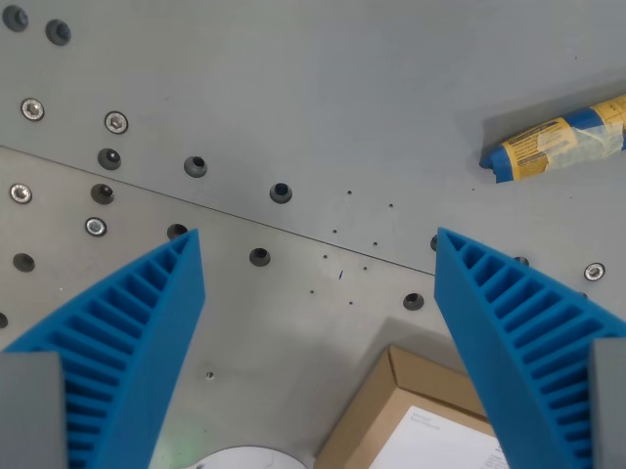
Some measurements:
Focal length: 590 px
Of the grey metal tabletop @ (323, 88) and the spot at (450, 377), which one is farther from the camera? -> spot at (450, 377)
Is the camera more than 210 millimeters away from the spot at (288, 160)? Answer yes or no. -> Yes
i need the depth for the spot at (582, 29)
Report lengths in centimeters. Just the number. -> 42.6
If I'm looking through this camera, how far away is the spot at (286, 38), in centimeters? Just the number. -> 42.7
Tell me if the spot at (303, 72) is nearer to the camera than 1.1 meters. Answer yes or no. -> Yes
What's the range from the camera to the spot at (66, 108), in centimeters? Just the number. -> 44.7
